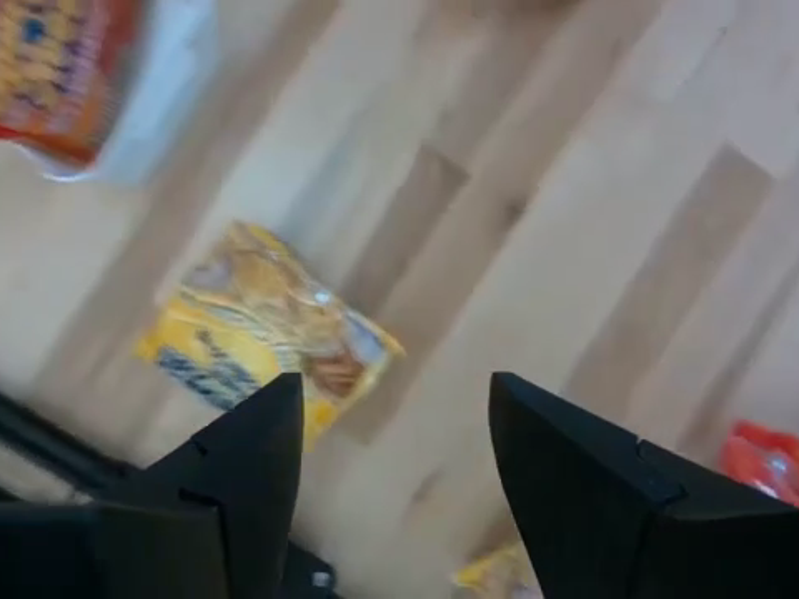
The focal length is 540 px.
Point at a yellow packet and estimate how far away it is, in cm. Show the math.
Position in the image: (253, 323)
Endpoints: (185, 277), (342, 413)
Size in the image = sqrt((342 - 185)^2 + (413 - 277)^2) = 208 px
Actual size ≈ 12.6 cm
Depth = focal length * actual size / size in the image = 540 * 12.6 / 208 = 32.7 cm
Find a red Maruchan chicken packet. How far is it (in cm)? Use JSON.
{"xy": [17, 65], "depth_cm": 26.7}
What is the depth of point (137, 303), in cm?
35.3
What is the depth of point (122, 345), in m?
0.354
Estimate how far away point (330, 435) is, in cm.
36.0
